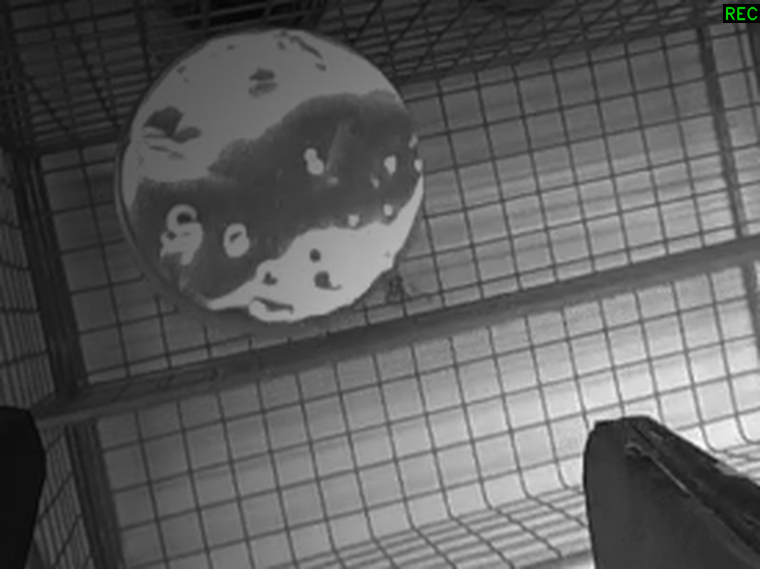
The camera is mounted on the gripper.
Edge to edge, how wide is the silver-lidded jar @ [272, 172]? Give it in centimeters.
~5.5 cm
